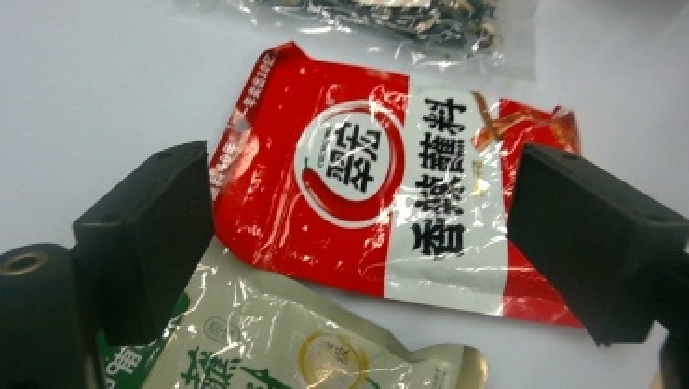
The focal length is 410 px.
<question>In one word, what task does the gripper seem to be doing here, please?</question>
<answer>Grasping</answer>
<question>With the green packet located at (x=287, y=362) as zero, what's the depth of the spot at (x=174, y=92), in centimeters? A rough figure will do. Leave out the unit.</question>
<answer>9</answer>
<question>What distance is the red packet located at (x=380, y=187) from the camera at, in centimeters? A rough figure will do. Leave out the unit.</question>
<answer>23</answer>
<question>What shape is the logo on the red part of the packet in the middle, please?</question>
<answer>The logo is round, like a circle.</answer>
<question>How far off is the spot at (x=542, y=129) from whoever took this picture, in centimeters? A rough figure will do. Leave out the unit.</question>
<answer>24</answer>
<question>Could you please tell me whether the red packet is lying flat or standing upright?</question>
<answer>Lying flat</answer>
